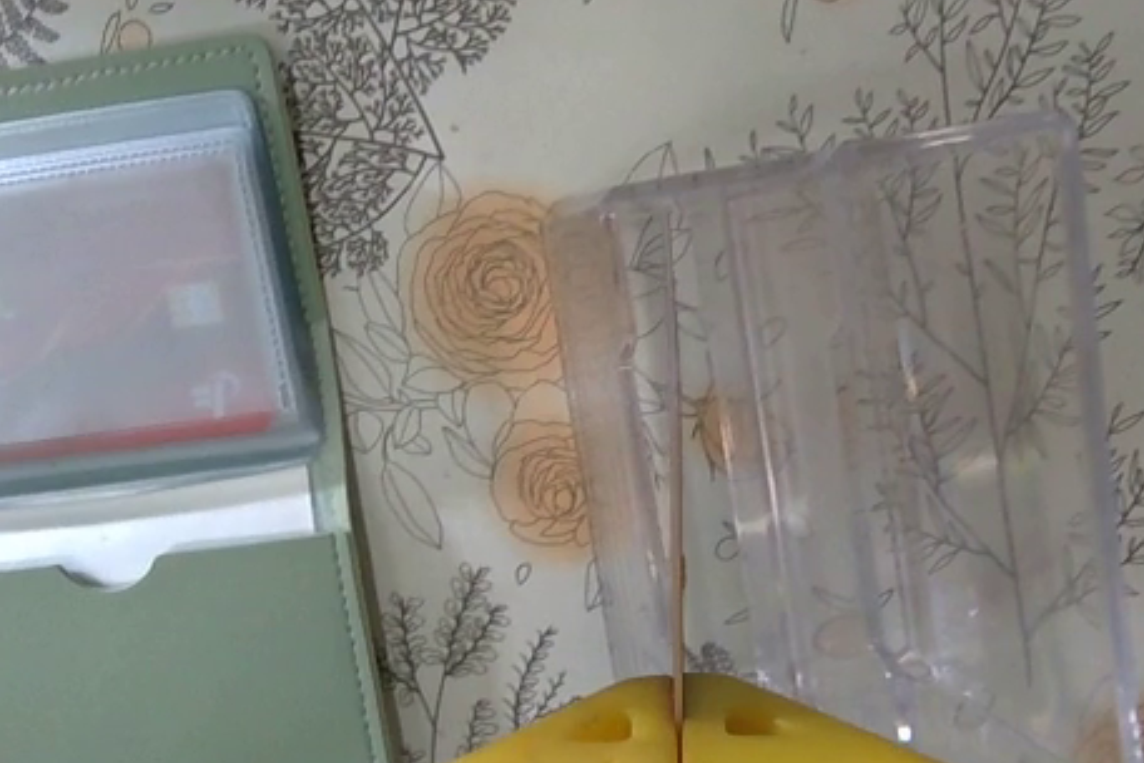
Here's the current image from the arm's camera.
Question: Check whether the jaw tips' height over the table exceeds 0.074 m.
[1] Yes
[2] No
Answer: [1] Yes

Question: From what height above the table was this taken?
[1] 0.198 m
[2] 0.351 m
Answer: [1] 0.198 m

